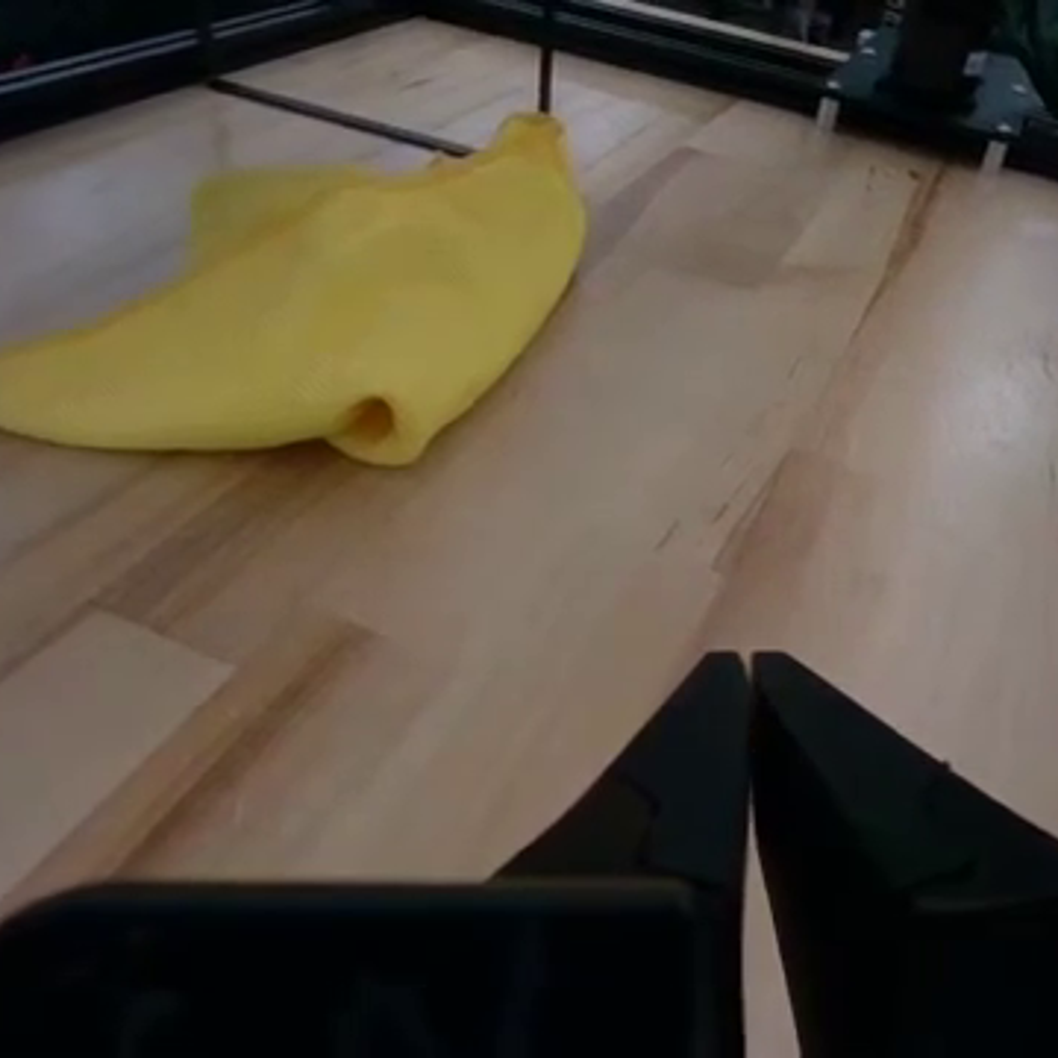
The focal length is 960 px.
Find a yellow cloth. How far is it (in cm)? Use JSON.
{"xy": [280, 310], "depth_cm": 29.3}
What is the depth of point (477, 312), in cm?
33.0
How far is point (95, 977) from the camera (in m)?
0.04
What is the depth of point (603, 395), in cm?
34.0
